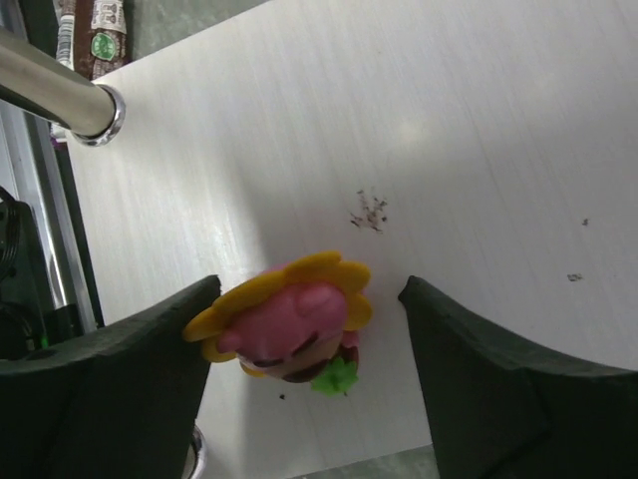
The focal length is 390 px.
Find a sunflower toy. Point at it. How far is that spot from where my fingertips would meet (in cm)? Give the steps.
Where the fingertips would meet: at (312, 286), depth ~ 14.9 cm
Sunflower toy: at (291, 321), depth ~ 10.3 cm
Ahead = object depth - fingertip depth = 10.3 - 14.9 = -4.6 cm
Right of the fingertips ~ -0.4 cm
Down from the fingertips ~ 0.4 cm
Total distance = sqrt(ahead**2 + right**2 + down**2) = sqrt((-4.6)**2 + (-0.4)**2 + 0.4**2) = 4.6 cm
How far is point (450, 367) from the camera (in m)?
0.097
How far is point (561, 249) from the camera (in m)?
0.143
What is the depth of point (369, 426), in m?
0.151
